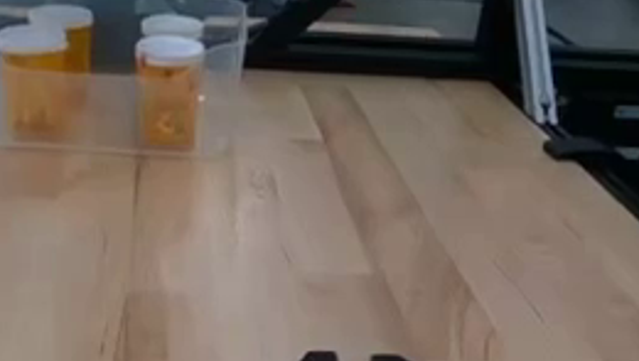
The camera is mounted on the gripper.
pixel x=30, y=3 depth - 60.9 cm
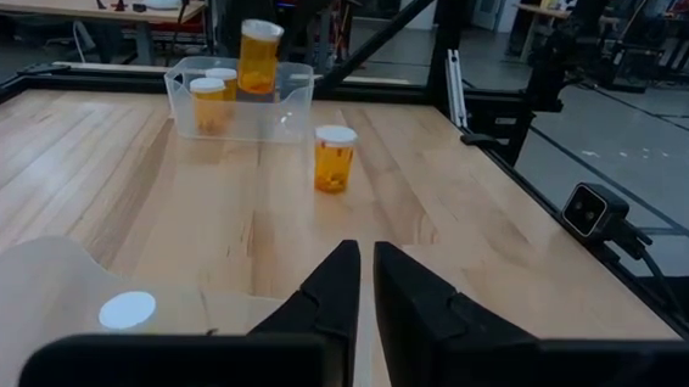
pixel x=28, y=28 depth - 310.5 cm
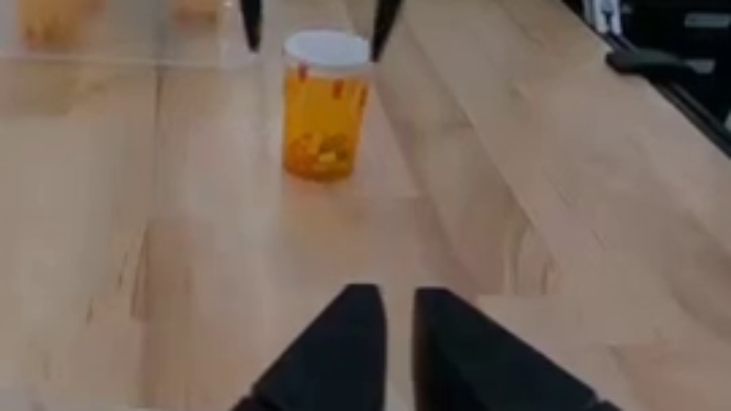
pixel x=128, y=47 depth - 53.8 cm
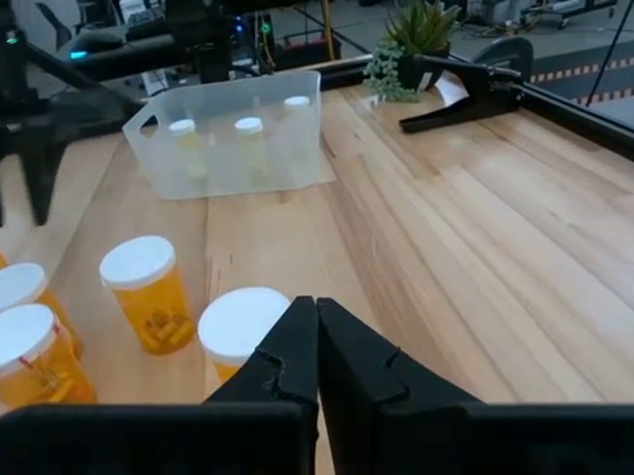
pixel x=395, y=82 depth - 61.5 cm
